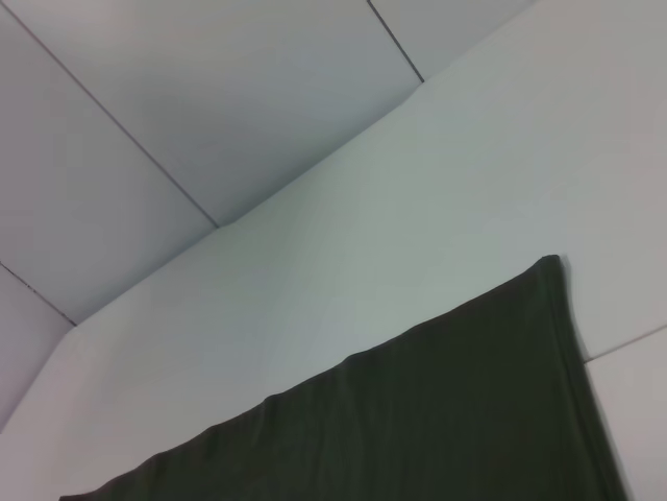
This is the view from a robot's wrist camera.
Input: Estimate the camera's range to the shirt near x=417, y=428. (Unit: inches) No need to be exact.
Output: Approximately 15 in.
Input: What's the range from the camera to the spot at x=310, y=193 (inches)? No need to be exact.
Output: Somewhere near 33 in.
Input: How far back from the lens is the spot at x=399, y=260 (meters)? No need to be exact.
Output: I'd say 0.55 m.
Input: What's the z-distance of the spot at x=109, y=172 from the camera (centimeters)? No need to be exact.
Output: Approximately 97 cm.
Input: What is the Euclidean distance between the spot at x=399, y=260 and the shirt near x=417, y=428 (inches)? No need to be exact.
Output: Just about 8 in.
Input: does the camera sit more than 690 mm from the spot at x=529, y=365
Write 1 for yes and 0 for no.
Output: 0
